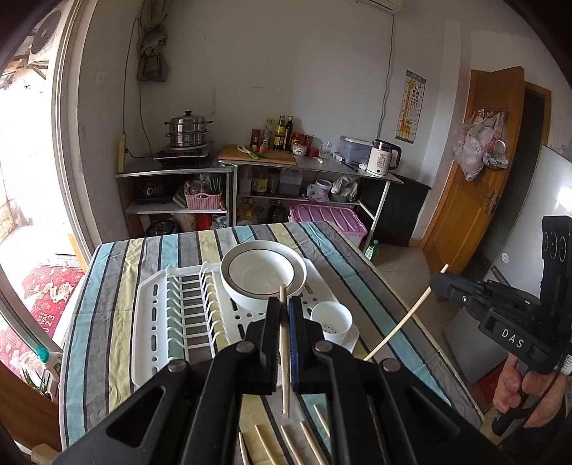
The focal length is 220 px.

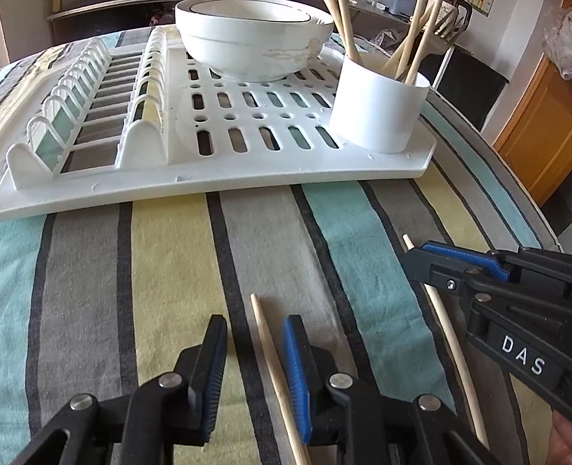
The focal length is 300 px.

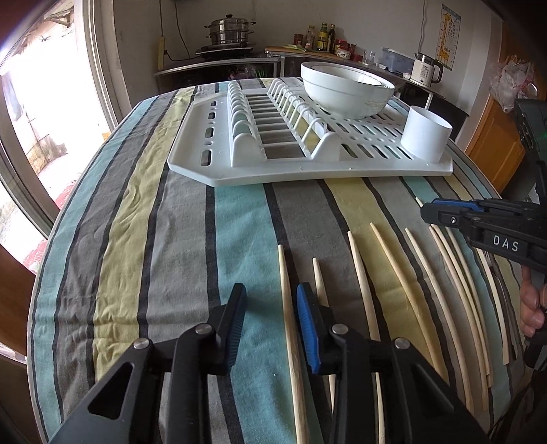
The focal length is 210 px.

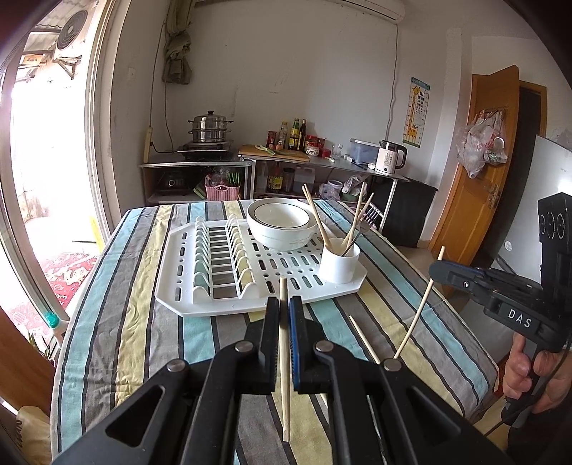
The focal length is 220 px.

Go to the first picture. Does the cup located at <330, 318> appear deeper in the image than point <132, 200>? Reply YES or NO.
NO.
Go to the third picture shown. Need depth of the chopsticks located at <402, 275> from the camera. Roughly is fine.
It's 0.13 m away.
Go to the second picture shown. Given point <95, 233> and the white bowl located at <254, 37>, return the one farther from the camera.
Probably the white bowl located at <254, 37>.
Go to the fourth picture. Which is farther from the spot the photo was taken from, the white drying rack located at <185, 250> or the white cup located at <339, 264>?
Farther: the white drying rack
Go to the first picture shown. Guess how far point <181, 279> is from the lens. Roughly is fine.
The depth is 0.43 m.
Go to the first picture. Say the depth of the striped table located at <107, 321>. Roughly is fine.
Approximately 0.31 m.
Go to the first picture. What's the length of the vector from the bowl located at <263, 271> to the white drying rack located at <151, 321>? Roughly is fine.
The distance is about 0.24 m.
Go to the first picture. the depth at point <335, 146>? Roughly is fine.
Approximately 1.56 m.
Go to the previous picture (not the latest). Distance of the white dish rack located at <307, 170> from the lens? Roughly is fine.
It's 0.18 m away.
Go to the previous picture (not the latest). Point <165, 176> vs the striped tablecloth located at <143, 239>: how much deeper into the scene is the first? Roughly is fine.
Point <165, 176> sits 0.04 m further back.
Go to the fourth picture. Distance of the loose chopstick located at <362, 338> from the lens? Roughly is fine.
Somewhere near 0.30 m.
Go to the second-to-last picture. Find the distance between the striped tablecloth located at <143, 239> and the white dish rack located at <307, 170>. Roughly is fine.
Best guess: 0.15 m.
